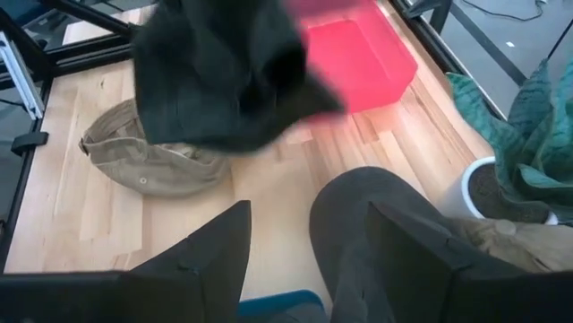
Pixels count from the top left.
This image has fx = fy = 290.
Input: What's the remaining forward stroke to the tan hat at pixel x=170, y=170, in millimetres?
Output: 285
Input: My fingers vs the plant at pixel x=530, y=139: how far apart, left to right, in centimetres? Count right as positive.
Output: 21
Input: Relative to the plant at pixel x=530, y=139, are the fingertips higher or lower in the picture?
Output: lower
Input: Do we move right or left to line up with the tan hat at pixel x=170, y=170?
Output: left
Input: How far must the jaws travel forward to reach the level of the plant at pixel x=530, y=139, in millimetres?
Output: 159
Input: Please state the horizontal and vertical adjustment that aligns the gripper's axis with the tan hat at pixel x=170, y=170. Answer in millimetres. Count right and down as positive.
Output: [-171, 97]
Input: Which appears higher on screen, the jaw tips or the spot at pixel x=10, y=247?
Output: the jaw tips
